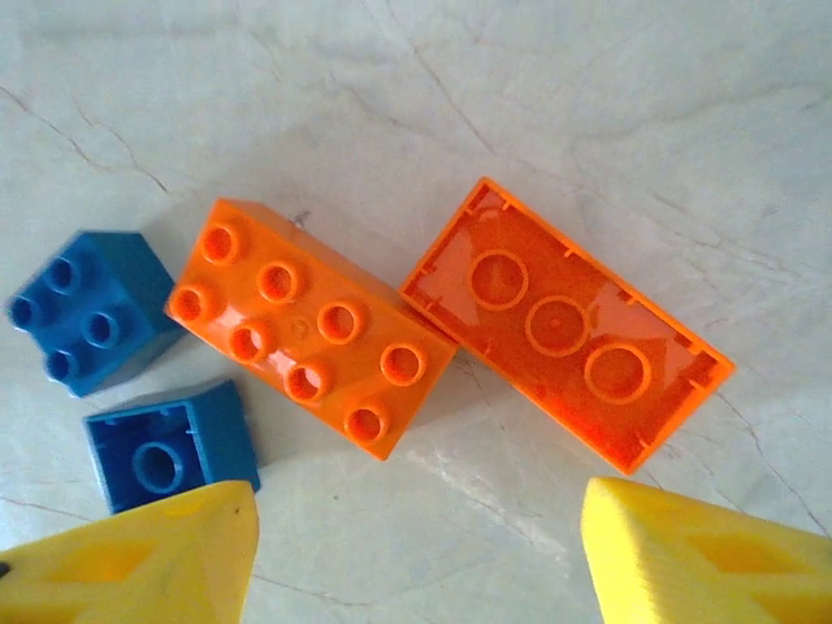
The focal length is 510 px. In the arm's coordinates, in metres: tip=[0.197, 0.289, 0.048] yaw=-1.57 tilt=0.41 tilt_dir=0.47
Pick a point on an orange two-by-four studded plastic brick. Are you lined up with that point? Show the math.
Orange two-by-four studded plastic brick: at (579, 341)
Where the gripper would land: (446, 437)
Error right in the picture ≈ 0.031 m
Error up in the picture ≈ 0.027 m
Picture right, in the arm's axes = (cos(yaw), sin(yaw)) = (cos(-1.57), sin(-1.57)) = (0.001, -1.000)
Picture up, in the arm's axes = (-sin(yaw), cos(yaw)) = (1.000, 0.001)
Move = error right × picture right + error up × picture up = 0.031 × (0.001, -1.000) + 0.027 × (1.000, 0.001) = (0.027, -0.031) m
Target = tip + move = (0.197, 0.289) + (0.027, -0.031) = (0.224, 0.258) m
Length of the move = √(0.027² + (-0.031)²) = 0.041 m
Lined up (within 0.02 m)? 0.041 ≥ 0.02, so no
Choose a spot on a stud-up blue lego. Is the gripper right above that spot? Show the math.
Stud-up blue lego: at (91, 311)
Where the gripper would land: (446, 437)
Error right in the picture ≈ -0.084 m
Error up in the picture ≈ 0.033 m
Picture right, in the arm's axes = (cos(yaw), sin(yaw)) = (cos(-1.57), sin(-1.57)) = (0.001, -1.000)
Picture up, in the arm's axes = (-sin(yaw), cos(yaw)) = (1.000, 0.001)
Move = error right × picture right + error up × picture up = -0.084 × (0.001, -1.000) + 0.033 × (1.000, 0.001) = (0.033, 0.084) m
Target = tip + move = (0.197, 0.289) + (0.033, 0.084) = (0.230, 0.373) m
Length of the move = √(0.033² + 0.084²) = 0.090 m
Lined up (within 0.02 m)? 0.090 ≥ 0.02, so no
